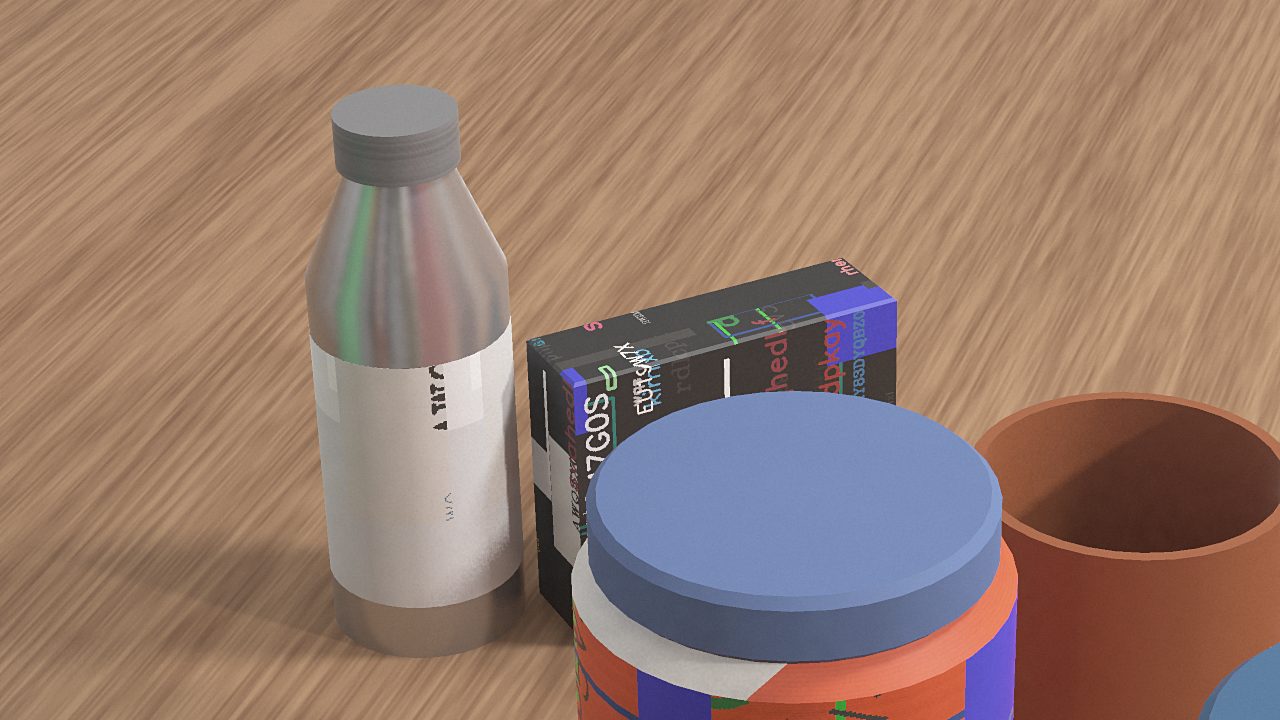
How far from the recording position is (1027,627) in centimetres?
69.6

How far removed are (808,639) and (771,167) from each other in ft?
1.534

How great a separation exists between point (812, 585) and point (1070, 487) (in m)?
0.179

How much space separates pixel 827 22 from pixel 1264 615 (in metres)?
0.485

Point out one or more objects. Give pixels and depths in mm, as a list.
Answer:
- bottle (414, 386): 752 mm

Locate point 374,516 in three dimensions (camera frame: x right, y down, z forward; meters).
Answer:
(-0.065, 0.038, 0.772)

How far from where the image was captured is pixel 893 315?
2.597 feet

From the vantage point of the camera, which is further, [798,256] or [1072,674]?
[798,256]

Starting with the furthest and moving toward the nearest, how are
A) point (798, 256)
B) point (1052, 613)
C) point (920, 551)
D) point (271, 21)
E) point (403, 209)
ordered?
1. point (271, 21)
2. point (798, 256)
3. point (403, 209)
4. point (1052, 613)
5. point (920, 551)

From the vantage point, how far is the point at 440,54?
3.691ft

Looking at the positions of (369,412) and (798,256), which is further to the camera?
(798,256)

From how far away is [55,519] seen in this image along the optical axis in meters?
0.853

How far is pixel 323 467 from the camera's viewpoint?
0.782 m

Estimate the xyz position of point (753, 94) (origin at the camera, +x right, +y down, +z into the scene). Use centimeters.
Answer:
(3.9, -9.2, 108.6)

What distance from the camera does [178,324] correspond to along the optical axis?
3.117 ft

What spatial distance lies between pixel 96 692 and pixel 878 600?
0.888 ft

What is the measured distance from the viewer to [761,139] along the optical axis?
1.054 metres

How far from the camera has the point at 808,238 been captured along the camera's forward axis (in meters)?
0.988
